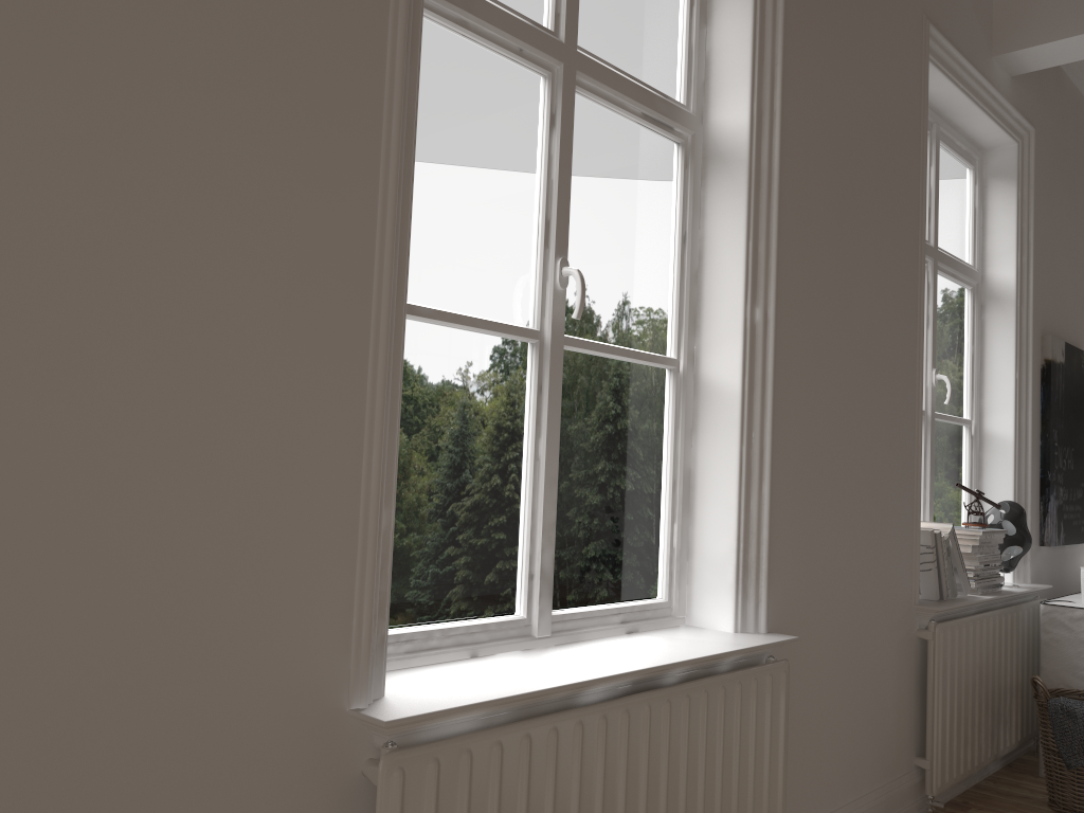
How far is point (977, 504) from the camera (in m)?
3.494
